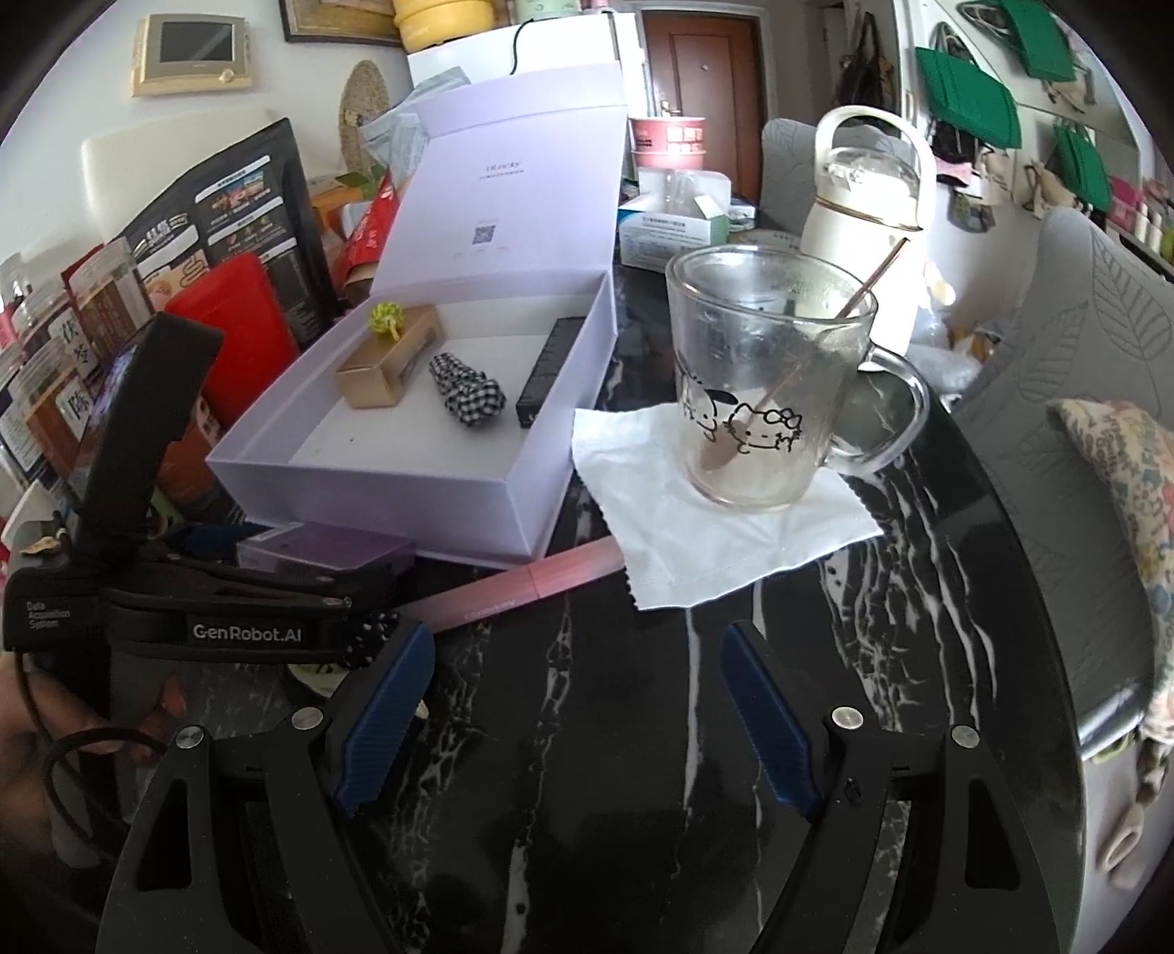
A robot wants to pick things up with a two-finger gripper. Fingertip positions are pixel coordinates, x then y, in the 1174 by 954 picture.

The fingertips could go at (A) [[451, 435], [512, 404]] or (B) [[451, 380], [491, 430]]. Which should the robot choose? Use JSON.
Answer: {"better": "A", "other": "too_narrow"}

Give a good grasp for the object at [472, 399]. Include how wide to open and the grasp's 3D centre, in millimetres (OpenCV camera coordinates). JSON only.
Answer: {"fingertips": [[432, 416], [503, 385]], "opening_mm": 53, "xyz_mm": [-74, -68, 295]}

